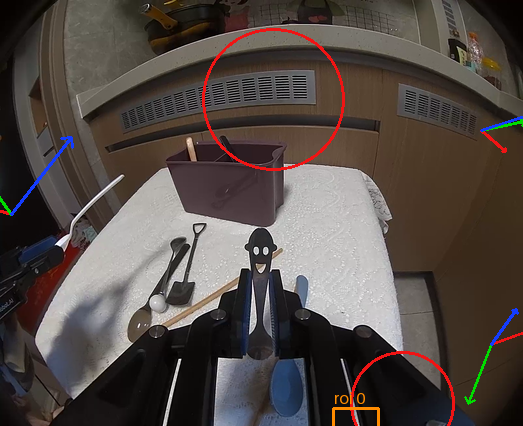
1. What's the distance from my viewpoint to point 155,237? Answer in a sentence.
Point 155,237 is at a depth of 12 inches.
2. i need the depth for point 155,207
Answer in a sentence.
The photo places point 155,207 at a depth of 15 inches.
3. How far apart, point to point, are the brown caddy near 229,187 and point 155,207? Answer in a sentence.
The distance of the brown caddy near 229,187 from point 155,207 is about 8 inches.
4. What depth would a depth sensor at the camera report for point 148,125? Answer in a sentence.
From the viewpoint of this photo, point 148,125 is 19 inches away.
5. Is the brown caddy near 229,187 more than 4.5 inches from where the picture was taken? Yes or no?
yes
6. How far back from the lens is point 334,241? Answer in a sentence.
The estimated depth of point 334,241 from the camera is 11 inches.
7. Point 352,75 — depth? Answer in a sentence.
The distance between the lens and point 352,75 is 12 inches.
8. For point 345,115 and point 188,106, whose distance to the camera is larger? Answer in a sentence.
Between point 188,106 and point 345,115, the one that lies farther from the camera is point 188,106.
